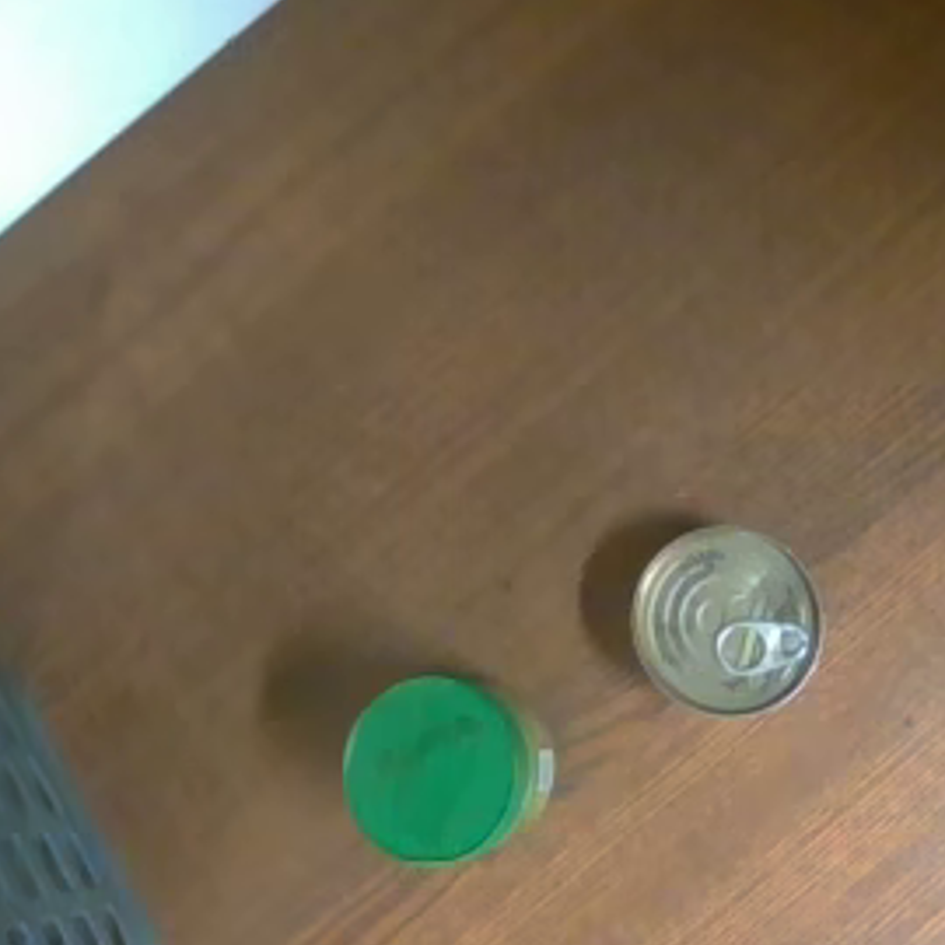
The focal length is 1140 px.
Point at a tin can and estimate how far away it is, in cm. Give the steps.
Pixel: (726, 589)
Edge pixels: (728, 526), (728, 715)
Size in pixels = 715 − 526 = 189 px
Physical size ≈ 7.4 cm
Distance from the camera = focal length × physical size / size in pixels = 1140 × 7.4 / 189 = 44.6 cm
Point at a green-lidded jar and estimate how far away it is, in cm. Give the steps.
Pixel: (453, 764)
Edge pixels: (448, 677), (448, 862)
Size in pixels = 862 − 677 = 185 px
Physical size ≈ 6.4 cm
Distance from the camera = focal length × physical size / size in pixels = 1140 × 6.4 / 185 = 39.4 cm
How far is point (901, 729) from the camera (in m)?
0.460
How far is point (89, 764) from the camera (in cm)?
52.7
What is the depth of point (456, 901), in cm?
47.5
